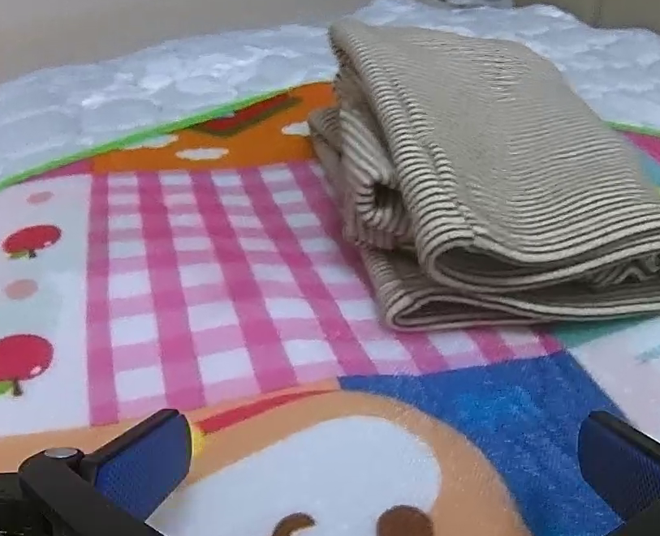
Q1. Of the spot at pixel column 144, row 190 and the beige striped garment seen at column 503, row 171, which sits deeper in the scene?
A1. spot at pixel column 144, row 190

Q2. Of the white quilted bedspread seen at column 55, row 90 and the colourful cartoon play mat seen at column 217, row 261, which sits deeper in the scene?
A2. white quilted bedspread

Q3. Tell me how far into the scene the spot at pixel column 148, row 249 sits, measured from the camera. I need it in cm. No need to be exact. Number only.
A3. 27

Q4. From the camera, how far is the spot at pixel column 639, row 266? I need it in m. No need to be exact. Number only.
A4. 0.25

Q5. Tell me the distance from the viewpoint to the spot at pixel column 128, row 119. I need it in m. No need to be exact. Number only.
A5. 0.43

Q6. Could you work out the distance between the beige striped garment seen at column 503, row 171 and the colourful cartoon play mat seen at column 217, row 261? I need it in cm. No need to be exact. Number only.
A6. 13

